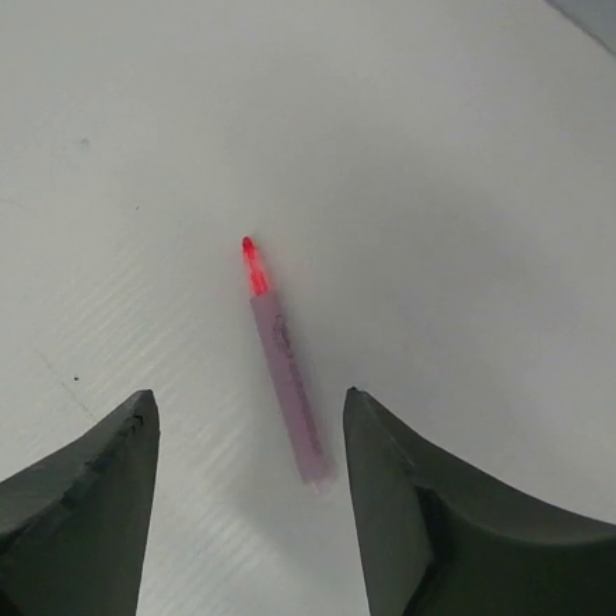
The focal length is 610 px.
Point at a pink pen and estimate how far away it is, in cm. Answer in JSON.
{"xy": [312, 461], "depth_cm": 23.8}
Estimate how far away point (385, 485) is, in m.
0.099
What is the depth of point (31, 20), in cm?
27.6
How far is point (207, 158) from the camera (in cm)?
25.7
